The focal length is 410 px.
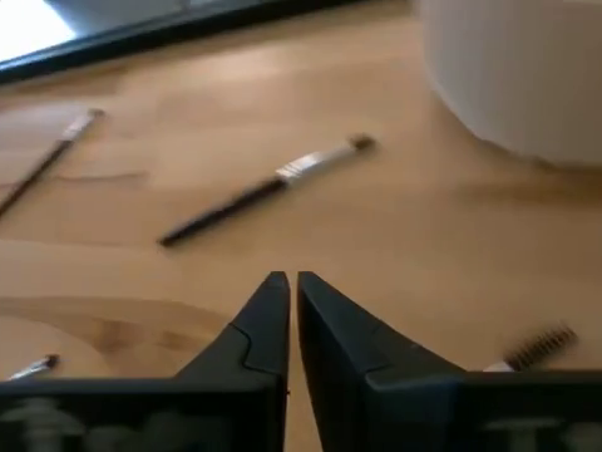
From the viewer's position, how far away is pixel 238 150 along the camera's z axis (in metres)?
0.244

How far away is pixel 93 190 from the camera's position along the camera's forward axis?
0.913ft

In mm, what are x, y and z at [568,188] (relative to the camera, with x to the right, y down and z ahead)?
(105, -15, 171)

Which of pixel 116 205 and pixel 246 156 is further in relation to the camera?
pixel 116 205

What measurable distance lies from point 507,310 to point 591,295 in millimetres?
27

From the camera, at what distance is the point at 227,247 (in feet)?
0.709

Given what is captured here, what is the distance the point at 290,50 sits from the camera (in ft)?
0.873

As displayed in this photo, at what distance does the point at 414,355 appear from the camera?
66 millimetres

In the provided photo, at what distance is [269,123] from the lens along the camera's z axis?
24.5cm

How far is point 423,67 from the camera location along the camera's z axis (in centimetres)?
22.1

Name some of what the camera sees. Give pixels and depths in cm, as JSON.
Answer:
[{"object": "dark-handled brush", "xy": [262, 195], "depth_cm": 22.2}]

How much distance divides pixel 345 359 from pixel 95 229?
0.789 ft

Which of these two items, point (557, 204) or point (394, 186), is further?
point (394, 186)

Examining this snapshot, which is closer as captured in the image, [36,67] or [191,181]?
[191,181]

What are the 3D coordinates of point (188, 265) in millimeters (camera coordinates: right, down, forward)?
(-62, 22, 220)

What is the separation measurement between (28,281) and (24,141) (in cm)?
15.7

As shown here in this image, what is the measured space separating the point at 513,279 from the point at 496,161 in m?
0.054

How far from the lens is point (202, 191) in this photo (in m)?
0.240
